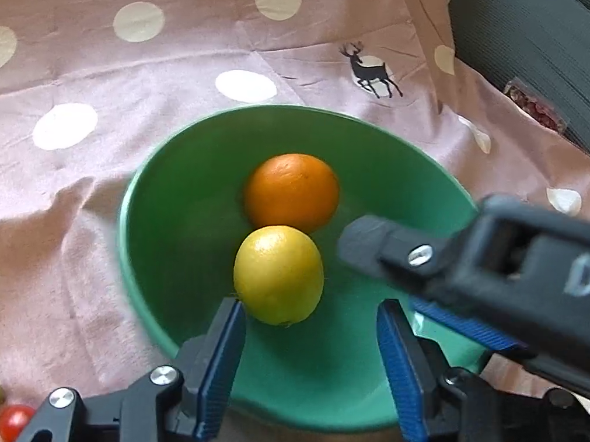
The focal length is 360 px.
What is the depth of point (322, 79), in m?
0.437
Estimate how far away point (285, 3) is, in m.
0.449
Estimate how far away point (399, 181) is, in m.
0.248
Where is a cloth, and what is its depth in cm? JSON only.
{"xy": [215, 22], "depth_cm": 41.4}
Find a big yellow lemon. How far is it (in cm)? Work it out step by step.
Pixel: (277, 267)
Edge pixels: (278, 225), (278, 325)
Span in pixels = 325 - 225 = 100 px
Actual span ≈ 5.1 cm
Depth = focal length · actual span / span in pixels = 360 · 5.1 / 100 = 18.4 cm
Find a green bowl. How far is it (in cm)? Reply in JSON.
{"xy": [316, 375], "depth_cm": 19.1}
